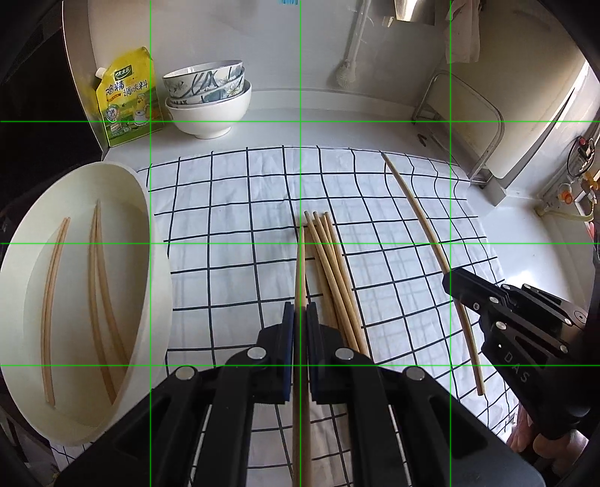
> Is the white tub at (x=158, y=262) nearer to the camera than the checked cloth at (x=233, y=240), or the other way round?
Looks like the white tub.
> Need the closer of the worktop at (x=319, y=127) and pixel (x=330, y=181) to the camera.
It's pixel (x=330, y=181).
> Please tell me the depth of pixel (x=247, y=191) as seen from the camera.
Roughly 26.0cm.
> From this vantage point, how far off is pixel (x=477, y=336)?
20.4cm, roughly.
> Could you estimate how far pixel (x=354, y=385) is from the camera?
I'd say 6.1cm.
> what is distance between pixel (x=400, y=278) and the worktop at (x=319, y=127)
About 28.4cm, straight-line.
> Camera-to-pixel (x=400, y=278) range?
Somewhere near 23.2cm.
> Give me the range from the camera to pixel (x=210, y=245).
The depth is 22.3cm.
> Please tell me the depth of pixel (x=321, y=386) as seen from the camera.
The depth is 6.6cm.
